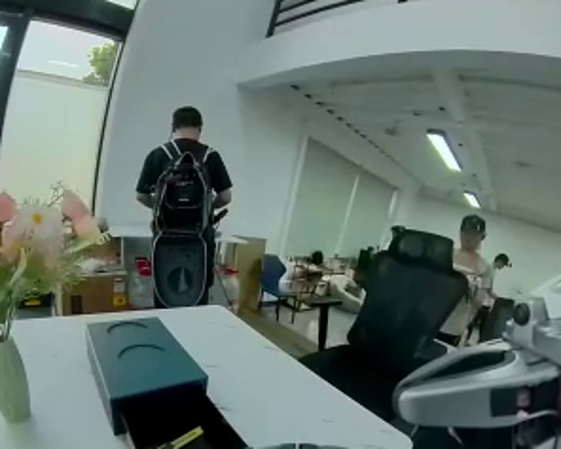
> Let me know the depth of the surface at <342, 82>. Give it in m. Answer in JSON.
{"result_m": 3.20}
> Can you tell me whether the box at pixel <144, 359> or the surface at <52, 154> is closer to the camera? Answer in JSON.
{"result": "box at pixel <144, 359>"}
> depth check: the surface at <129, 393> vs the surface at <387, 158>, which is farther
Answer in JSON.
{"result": "surface at <387, 158>"}
